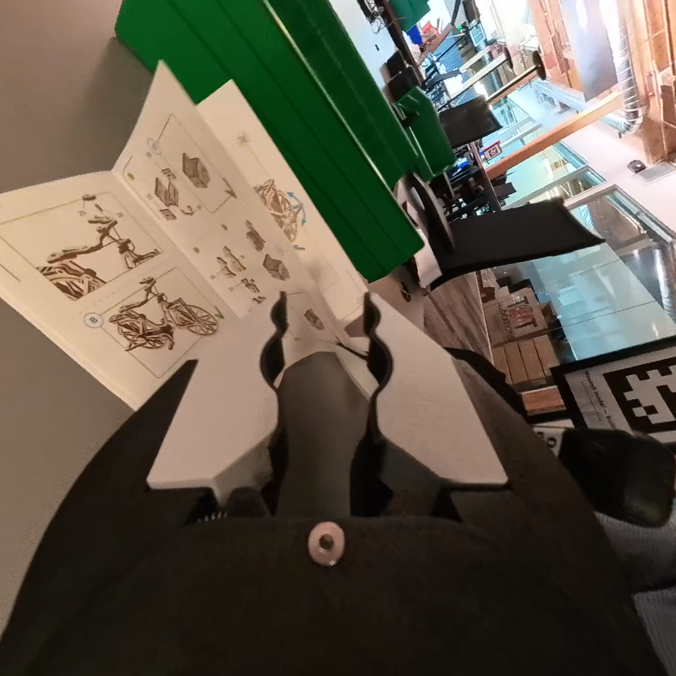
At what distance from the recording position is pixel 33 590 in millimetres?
48

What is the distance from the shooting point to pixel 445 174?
49.04 inches

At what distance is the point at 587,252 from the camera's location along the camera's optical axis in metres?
4.935

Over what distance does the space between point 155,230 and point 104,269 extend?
0.145 feet

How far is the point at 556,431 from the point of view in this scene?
0.712 ft

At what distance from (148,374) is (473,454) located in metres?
0.150

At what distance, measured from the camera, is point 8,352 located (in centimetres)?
12.2

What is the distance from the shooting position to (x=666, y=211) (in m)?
4.396

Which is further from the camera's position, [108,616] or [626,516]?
[626,516]

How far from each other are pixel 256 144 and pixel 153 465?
0.191 meters

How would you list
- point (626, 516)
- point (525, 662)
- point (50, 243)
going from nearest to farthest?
point (525, 662)
point (50, 243)
point (626, 516)

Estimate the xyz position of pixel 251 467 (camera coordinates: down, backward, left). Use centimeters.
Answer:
(2.7, -6.7, 1.9)

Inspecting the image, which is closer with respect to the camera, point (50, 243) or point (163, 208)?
point (50, 243)

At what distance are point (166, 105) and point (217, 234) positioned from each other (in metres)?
0.061

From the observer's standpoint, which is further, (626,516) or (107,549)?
(626,516)

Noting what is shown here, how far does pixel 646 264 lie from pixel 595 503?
5.917 meters

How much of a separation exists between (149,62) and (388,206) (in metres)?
0.209

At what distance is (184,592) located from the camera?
0.149ft

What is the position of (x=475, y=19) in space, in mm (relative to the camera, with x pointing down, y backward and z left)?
(-3592, -3474, -1529)

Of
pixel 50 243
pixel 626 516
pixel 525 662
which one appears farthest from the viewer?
pixel 626 516

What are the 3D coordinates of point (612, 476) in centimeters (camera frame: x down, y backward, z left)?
(7.1, -17.0, -14.0)

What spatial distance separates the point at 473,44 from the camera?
4890 mm

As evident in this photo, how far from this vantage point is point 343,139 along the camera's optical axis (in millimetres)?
238
